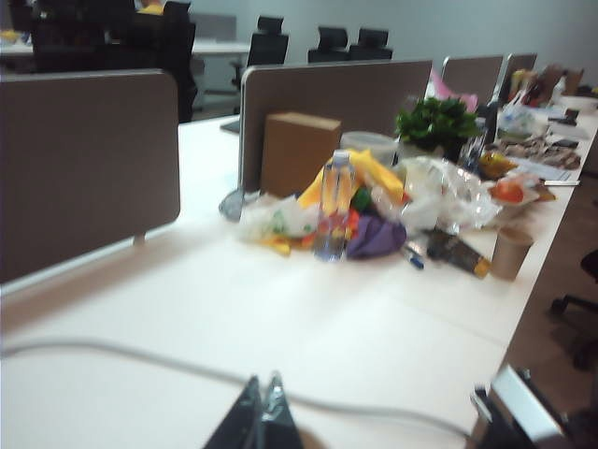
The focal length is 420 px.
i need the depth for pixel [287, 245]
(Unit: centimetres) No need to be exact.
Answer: Roughly 92 cm
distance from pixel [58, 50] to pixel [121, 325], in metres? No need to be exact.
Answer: Roughly 2.89 m
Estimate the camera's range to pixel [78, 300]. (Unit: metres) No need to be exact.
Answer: Roughly 0.70 m
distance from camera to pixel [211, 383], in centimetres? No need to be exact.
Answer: Roughly 58 cm
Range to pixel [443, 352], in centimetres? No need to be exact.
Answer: Roughly 68 cm
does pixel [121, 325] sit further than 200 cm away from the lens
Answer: No
